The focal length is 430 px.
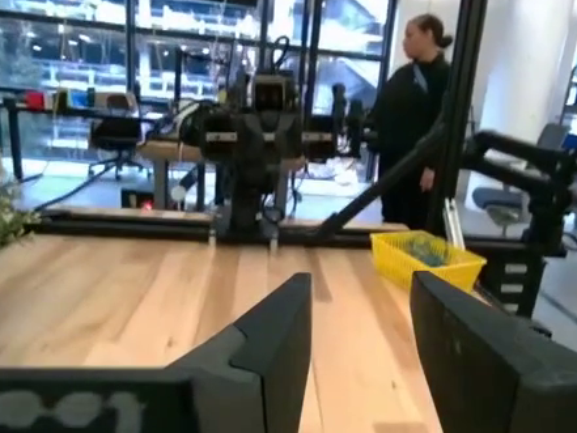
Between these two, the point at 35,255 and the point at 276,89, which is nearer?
the point at 276,89

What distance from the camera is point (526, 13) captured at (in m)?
3.398

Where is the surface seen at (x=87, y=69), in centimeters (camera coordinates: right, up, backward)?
(-177.9, 130.2, -392.3)

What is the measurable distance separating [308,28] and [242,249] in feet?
11.635

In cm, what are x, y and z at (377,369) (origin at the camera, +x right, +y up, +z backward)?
(9.2, -15.8, -42.9)

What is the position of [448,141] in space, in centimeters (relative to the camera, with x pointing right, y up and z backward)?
(28.6, 13.3, -73.5)

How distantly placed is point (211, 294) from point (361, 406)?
0.267 metres

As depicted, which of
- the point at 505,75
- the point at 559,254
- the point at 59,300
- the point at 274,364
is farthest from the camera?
the point at 505,75

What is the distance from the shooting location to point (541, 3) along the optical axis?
335.2 cm

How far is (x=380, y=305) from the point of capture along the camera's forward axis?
1.868ft

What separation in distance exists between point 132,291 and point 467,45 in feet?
2.131

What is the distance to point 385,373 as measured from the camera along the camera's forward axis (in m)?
0.423

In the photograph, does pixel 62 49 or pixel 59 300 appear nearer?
pixel 59 300

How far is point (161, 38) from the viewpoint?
387.3cm

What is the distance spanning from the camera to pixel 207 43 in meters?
3.847

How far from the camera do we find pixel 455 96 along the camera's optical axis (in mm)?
716

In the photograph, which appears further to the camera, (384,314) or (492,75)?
(492,75)

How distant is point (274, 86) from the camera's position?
0.597 metres

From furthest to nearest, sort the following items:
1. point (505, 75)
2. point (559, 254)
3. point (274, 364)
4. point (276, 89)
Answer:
point (505, 75)
point (559, 254)
point (276, 89)
point (274, 364)

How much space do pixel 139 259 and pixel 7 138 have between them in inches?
159.25

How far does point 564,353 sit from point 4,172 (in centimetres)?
52.9

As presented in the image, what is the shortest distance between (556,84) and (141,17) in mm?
3654

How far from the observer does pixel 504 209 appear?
2730 mm
